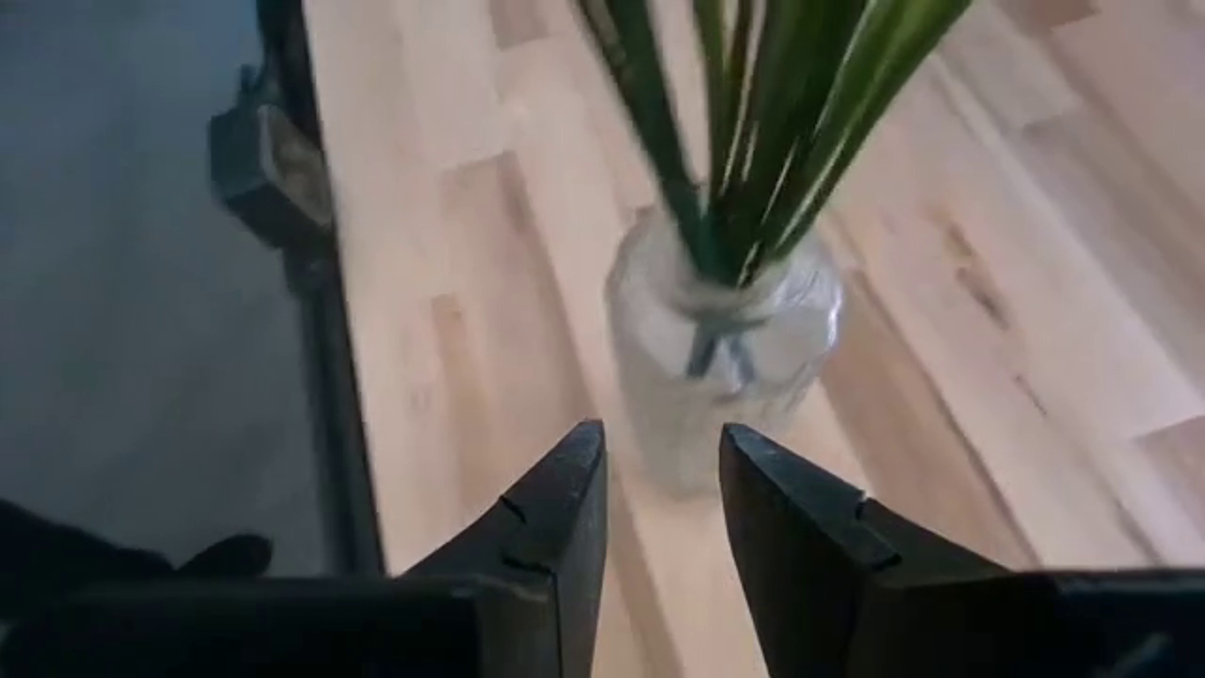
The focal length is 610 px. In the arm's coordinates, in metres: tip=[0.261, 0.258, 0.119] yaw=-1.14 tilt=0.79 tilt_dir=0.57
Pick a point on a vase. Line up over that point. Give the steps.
Vase: at (725, 349)
Where the gripper would land: (691, 529)
Error right in the image ≈ 0.011 m
Error up in the image ≈ 0.022 m
Image right, in the arm's axes = (cos(yaw), sin(yaw)) = (cos(-1.14), sin(-1.14)) = (0.418, -0.909)
Image up, in the arm's axes = (-sin(yaw), cos(yaw)) = (0.909, 0.418)
Move = error right · image right + error up · image up = 0.011 · (0.418, -0.909) + 0.022 · (0.909, 0.418) = (0.025, -0.001) m
Goal = tip + move = (0.261, 0.258) + (0.025, -0.001) = (0.286, 0.257) m
Distance to move = √(0.025² + (-0.001)²) = 0.025 m
Lined up before moving (within 0.02 m)? 0.025 ≥ 0.02, so no
